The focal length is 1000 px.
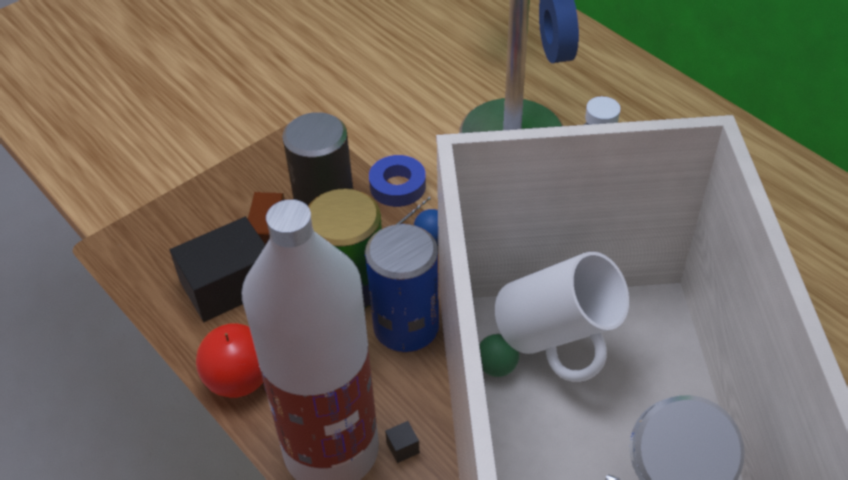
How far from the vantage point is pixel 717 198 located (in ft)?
2.923

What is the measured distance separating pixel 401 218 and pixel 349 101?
20.9 cm

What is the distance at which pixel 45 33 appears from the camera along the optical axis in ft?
4.384

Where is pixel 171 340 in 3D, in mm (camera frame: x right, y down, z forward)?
(-252, 100, 995)

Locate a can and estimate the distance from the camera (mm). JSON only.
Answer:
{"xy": [403, 287], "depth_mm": 898}

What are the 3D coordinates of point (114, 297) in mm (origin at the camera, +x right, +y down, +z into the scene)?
(-321, 60, 1033)

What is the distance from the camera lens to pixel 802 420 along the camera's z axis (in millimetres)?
736

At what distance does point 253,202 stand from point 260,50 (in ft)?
0.965

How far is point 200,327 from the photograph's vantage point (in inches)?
39.56

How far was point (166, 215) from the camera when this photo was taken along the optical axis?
110.9 centimetres

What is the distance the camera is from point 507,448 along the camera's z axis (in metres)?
0.903

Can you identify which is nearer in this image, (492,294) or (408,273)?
(408,273)

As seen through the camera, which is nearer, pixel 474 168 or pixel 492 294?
pixel 474 168

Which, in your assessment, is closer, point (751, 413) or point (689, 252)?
point (751, 413)

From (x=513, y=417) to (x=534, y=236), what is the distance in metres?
0.172

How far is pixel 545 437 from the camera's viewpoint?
2.984 feet

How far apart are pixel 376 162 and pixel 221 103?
23.7cm

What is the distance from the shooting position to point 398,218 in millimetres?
1098
